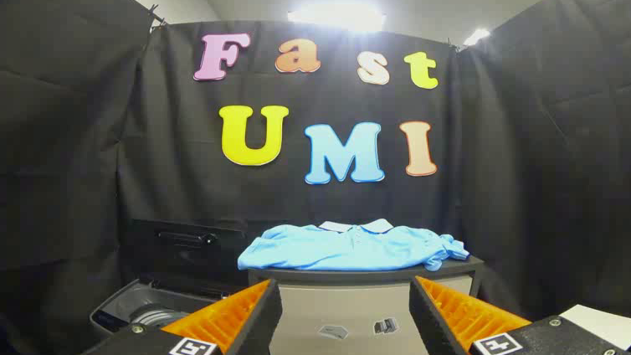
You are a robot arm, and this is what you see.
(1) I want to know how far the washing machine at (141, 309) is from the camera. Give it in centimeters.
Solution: Close to 56.5 centimeters.
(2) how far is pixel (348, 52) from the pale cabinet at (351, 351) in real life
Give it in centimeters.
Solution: Around 145.0 centimeters.
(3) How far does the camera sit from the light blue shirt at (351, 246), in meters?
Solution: Somewhere near 0.479 meters.
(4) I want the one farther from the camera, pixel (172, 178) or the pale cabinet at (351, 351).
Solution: It would be pixel (172, 178).
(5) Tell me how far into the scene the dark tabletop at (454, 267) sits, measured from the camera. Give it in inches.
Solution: That's 14.7 inches.
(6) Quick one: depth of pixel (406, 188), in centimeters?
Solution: I'd estimate 120.5 centimeters.
